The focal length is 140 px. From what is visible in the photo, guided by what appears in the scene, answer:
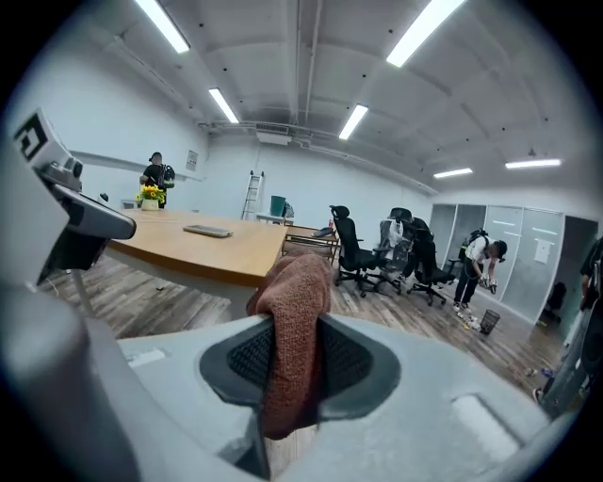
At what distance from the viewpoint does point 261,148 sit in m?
3.795

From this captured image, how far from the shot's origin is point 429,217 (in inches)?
168.08

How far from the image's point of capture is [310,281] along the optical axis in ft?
0.329

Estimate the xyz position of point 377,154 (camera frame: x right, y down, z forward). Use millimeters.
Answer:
(2239, -2674, 3607)

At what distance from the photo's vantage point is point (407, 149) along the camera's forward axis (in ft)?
11.316

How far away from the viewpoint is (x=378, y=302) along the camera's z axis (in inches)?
61.38

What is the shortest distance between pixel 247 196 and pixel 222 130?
234.8 cm

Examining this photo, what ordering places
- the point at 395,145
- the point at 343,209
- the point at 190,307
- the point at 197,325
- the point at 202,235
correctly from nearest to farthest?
1. the point at 202,235
2. the point at 197,325
3. the point at 190,307
4. the point at 343,209
5. the point at 395,145

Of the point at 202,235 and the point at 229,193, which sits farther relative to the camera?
the point at 229,193

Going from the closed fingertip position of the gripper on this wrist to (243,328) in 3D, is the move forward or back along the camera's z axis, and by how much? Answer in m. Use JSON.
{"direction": "back", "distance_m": 0.036}

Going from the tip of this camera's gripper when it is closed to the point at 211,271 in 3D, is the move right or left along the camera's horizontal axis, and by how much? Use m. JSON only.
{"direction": "left", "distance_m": 0.144}

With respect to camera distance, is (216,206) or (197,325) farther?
(216,206)

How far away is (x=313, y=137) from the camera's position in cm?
344.4

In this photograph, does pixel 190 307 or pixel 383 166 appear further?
pixel 383 166

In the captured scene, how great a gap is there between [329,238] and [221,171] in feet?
13.879

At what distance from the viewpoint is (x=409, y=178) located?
369.7 centimetres

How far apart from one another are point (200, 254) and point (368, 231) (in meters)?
4.720

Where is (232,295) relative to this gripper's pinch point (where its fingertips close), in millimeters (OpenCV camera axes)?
(-130, 47, 143)

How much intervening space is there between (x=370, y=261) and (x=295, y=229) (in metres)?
1.032

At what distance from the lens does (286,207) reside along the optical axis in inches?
84.37

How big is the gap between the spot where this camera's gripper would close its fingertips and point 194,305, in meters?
1.329

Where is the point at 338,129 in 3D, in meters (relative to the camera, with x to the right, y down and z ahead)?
(1.034, -3.319, 3.430)

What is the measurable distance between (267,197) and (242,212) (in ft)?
2.850

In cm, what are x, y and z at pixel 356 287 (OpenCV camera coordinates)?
(75.7, 63.0, 189.8)

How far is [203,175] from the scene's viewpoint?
12.548 feet

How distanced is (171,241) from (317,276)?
37.3cm

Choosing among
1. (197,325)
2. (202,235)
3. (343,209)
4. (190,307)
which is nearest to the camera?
(202,235)
